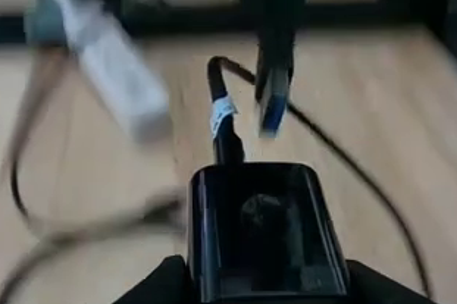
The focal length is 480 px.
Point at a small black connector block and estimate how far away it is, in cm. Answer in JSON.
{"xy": [269, 276], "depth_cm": 9.1}
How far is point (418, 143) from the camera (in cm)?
40.4
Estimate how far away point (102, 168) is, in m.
0.379
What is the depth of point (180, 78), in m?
0.474
